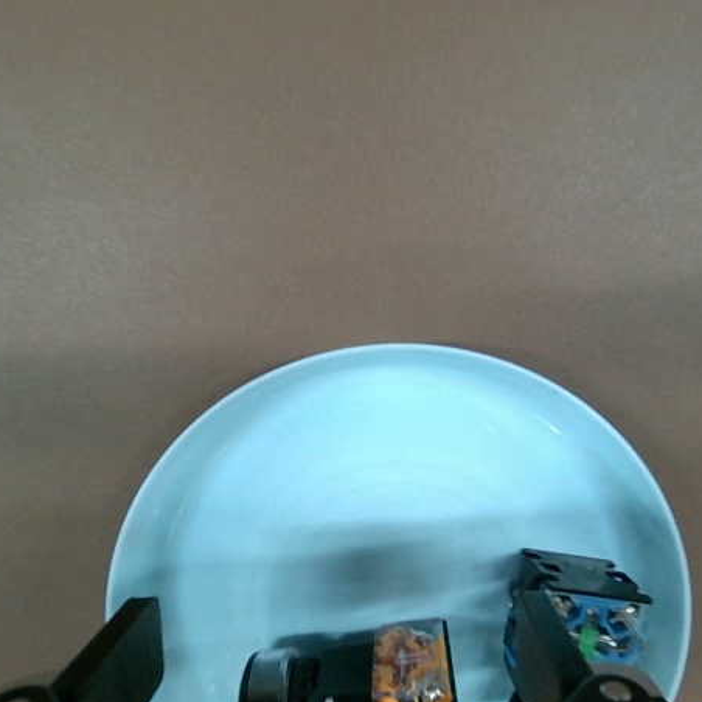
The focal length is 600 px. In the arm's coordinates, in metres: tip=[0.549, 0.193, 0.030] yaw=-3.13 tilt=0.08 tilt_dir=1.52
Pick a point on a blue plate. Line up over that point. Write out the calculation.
Blue plate: pixel (367, 488)
Going straight down, the gripper lands at: (351, 543)
Offset right in the image ≈ 0.005 m
Offset up in the image ≈ 0.020 m
Image right, in the arm's axes = (cos(yaw), sin(yaw)) = (cos(-3.13), sin(-3.13)) = (-1.000, -0.012)
Image up, in the arm's axes = (-sin(yaw), cos(yaw)) = (0.012, -1.000)
Move = offset right × image right + offset up × image up = 0.005 × (-1.000, -0.012) + 0.020 × (0.012, -1.000) = (-0.005, -0.020) m
Goal = tip + move = (0.549, 0.193) + (-0.005, -0.020) = (0.544, 0.173) m
Distance to move = √((-0.005)² + (-0.020)²) = 0.021 m
Lined up before the move (within 0.02 m)? 0.021 ≥ 0.02, so no
